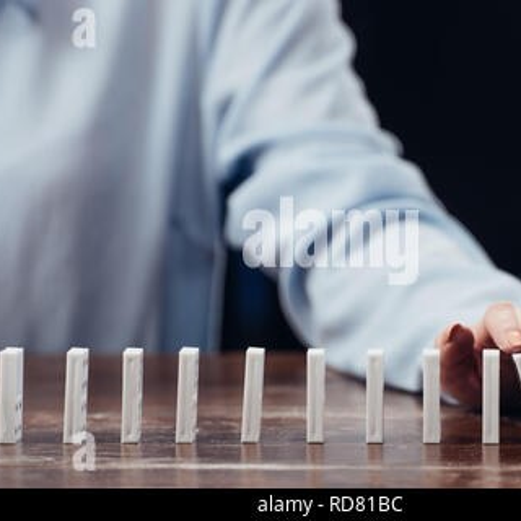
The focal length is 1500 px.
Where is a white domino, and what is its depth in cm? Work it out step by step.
Pixel: (10, 396)
Endpoints: (8, 442), (12, 347)
Size in the image = sqrt((12 - 8)^2 + (442 - 347)^2) = 95 px
True size ≈ 4.7 cm
Distance = focal length * true size / size in the image = 1500 * 4.7 / 95 = 74.2 cm
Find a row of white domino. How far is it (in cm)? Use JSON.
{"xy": [253, 396], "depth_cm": 75.6}
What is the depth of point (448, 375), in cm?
83.6
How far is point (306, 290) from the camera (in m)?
1.129
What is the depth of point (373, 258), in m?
1.053
